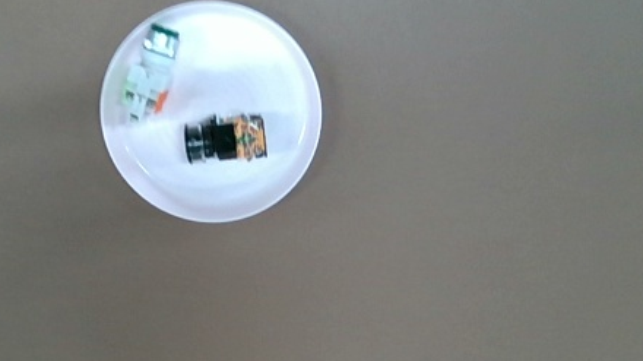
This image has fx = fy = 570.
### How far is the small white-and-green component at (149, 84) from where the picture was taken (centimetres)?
44.7 cm

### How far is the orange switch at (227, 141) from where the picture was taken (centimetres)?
46.7 cm

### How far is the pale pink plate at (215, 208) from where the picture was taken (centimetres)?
50.1 cm

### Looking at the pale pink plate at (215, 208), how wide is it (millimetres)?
185 mm

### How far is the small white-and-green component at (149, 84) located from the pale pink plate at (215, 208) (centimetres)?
12.4 cm

